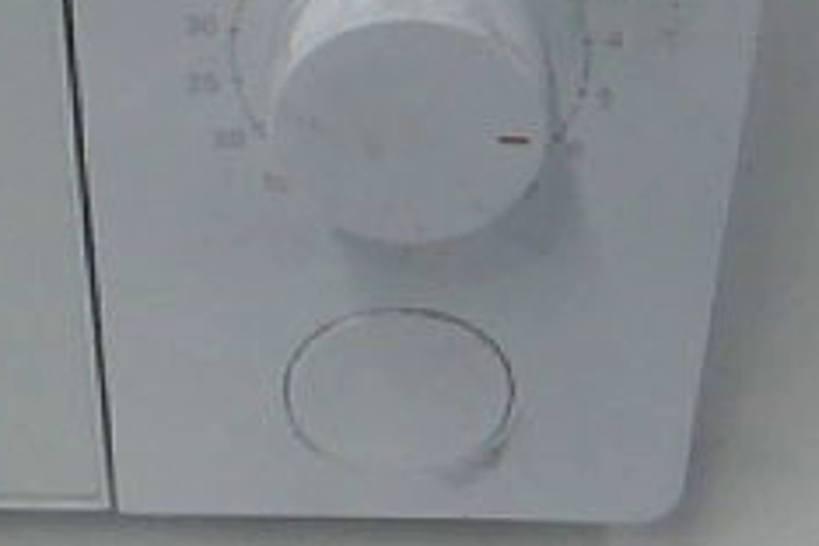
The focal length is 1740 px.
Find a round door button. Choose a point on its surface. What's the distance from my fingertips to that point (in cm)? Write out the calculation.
Where the fingertips would meet: pixel (459, 509), depth ≈ 12.0 cm
Round door button: pixel (404, 393), depth ≈ 27.0 cm
Forward = object depth − fingertip depth = 27.0 − 12.0 = 15.0 cm
Right of the fingertips ≈ -0.8 cm
Down from the fingertips ≈ 2.1 cm
Total distance = √(forward² + right² + down²) = √(15.0² + (-0.8)² + 2.1²) = 15.2 cm
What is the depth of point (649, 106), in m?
0.242
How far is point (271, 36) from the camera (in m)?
0.235
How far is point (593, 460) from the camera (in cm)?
28.0
